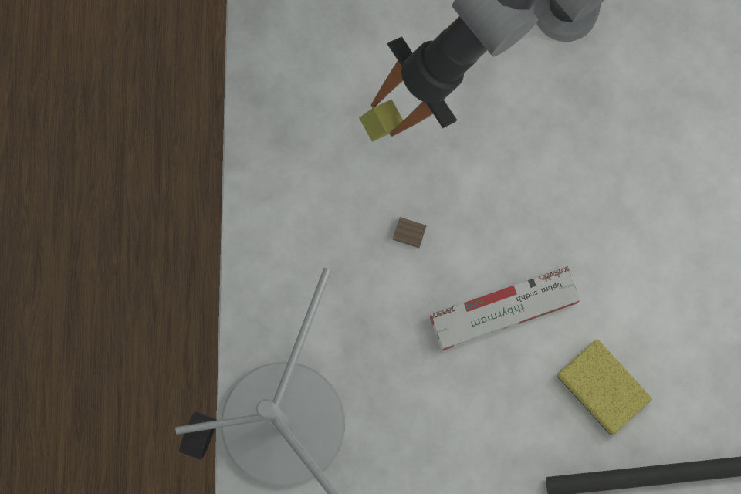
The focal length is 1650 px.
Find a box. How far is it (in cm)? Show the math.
Pixel: (505, 308)
Opposite edges: (436, 332), (573, 284)
Size in the image = √((573 − 436)² + (332 − 284)²) = 145 px
Real size ≈ 18.8 cm
Distance from the camera = focal length × real size ÷ size in the image = 1650 × 18.8 ÷ 145 = 213.9 cm
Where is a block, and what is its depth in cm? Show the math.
Pixel: (409, 232)
Opposite edges: (396, 228), (422, 236)
Size in the image = √((422 − 396)² + (236 − 228)²) = 27 px
Real size ≈ 3.6 cm
Distance from the camera = focal length × real size ÷ size in the image = 1650 × 3.6 ÷ 27 = 220.0 cm
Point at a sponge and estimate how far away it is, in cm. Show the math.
Pixel: (604, 387)
Opposite edges: (577, 357), (632, 418)
Size in the image = √((632 − 577)² + (418 − 357)²) = 82 px
Real size ≈ 10.4 cm
Distance from the camera = focal length × real size ÷ size in the image = 1650 × 10.4 ÷ 82 = 209.3 cm
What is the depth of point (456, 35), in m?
1.83
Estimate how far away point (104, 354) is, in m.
3.04
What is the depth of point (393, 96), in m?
2.19
